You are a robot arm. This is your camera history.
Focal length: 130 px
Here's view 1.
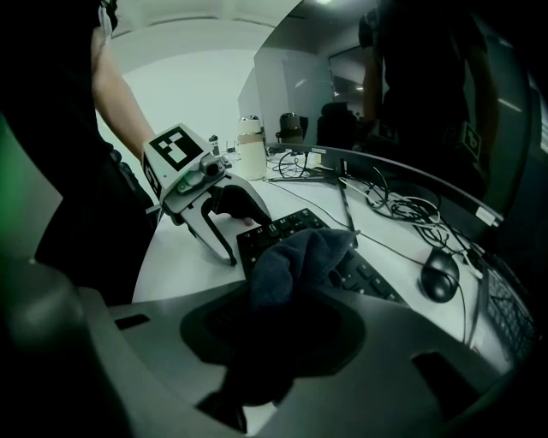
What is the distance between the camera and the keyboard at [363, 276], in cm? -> The camera is 10.6 centimetres from the keyboard at [363, 276].
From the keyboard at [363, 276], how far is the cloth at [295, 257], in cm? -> My estimate is 7.6 centimetres.
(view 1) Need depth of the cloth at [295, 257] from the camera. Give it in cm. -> Roughly 10.2 centimetres.
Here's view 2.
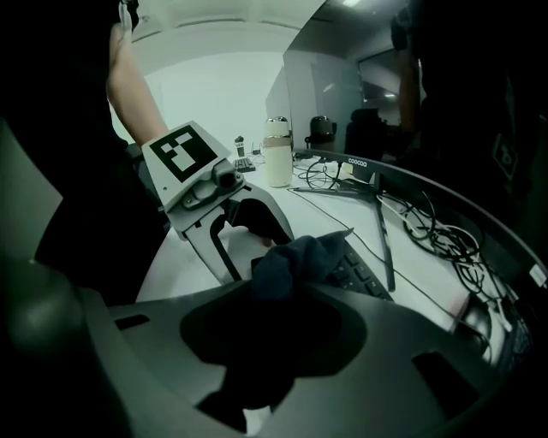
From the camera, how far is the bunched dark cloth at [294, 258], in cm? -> 10.6 centimetres or so.
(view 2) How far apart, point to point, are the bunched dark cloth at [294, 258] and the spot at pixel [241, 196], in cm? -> Just about 10.0 centimetres.
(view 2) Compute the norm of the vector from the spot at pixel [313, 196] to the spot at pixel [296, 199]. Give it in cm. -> I get 4.8 centimetres.
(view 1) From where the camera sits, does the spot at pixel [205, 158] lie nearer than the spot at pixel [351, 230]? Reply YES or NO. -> YES
